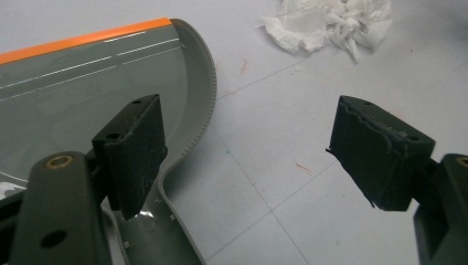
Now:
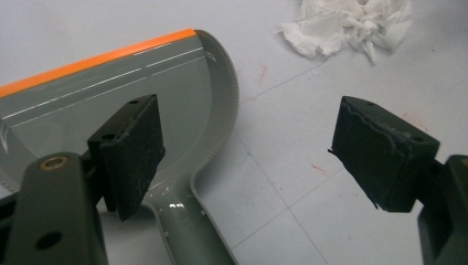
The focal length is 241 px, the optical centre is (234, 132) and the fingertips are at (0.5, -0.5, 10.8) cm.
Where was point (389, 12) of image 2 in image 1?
[370, 10]
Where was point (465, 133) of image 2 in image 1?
[446, 131]
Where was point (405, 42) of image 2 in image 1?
[385, 41]
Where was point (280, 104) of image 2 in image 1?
[262, 99]
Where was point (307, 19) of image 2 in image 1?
[289, 14]
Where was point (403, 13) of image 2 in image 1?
[383, 12]
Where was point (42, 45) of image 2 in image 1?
out of view
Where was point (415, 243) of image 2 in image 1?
[410, 243]
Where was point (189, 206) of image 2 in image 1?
[158, 212]
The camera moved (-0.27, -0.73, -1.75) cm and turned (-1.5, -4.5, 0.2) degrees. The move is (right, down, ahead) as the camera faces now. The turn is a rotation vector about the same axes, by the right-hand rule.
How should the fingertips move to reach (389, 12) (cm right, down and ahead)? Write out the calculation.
Same point in image 1: (370, 10)
Lens distortion: small
Corrected for the turn = (370, 10) rotated by (1.5, 4.5, -0.2) degrees = (398, -5)
Shift in y = -5 - 12 = -17 px
Pixels from centre = -5 - 132 = -137 px
Depth = (focal length · move down - pixels from centre · move ahead) / shift = (241 · (-0.73) - (-137) · (-1.75)) / (-17) = (-175.93 - 239.75) / (-17) = -415.68 / (-17) = 24.5 cm
Right of the camera ≈ 16.0 cm
Down from the camera ≈ -12.4 cm
Offset = (right, down, depth) - fingertips = (16.0, -12.4, 24.5) - (0.5, -0.5, 10.8) = (15.5, -11.9, 13.7) cm
Is that point where the fingertips would close? no
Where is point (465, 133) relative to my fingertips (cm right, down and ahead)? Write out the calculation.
Same point in image 1: (446, 131)
Lens distortion: small
Corrected for the turn = (446, 131) rotated by (1.5, 4.5, -0.2) degrees = (482, 124)
Shift in x = 482 - 465 = 17 px
Pixels from centre = 482 - 234 = 248 px
Depth = (focal length · move right - pixels from centre · move ahead) / shift = (241 · (-0.27) - 248 · (-1.75)) / 17 = (-65.07 - (-434)) / 17 = 368.93 / 17 = 21.7 cm
Right of the camera ≈ 21.1 cm
Down from the camera ≈ 0.0 cm
Offset = (right, down, depth) - fingertips = (21.1, 0.0, 21.7) - (0.5, -0.5, 10.8) = (20.6, 0.5, 10.9) cm
Is that point where the fingertips would close? no
